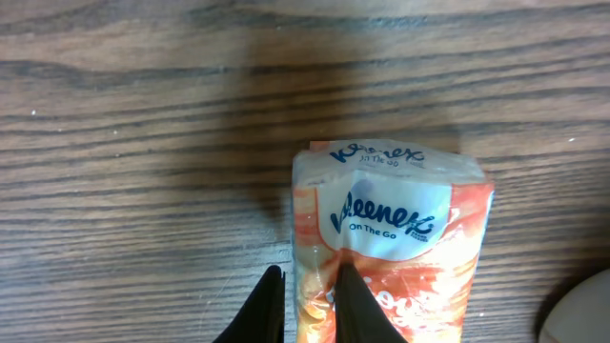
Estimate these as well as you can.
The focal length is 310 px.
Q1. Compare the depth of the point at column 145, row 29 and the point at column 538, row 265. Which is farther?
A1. the point at column 538, row 265

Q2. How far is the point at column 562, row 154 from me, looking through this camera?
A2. 9.7 cm

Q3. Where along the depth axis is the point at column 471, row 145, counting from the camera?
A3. 9.6 cm

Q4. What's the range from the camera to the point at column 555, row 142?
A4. 9.5 cm

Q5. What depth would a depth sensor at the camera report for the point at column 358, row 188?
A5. 8.1 cm

